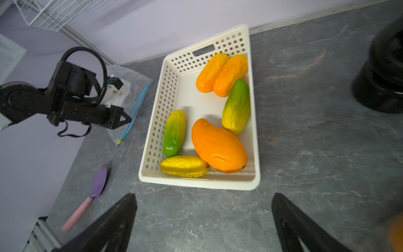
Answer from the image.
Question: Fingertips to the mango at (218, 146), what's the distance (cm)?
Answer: 17.9 cm, roughly.

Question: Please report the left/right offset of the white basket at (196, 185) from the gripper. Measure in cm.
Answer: Maybe 1.1 cm left.

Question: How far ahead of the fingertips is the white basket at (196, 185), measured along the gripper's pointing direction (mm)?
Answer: That'd be 114 mm.

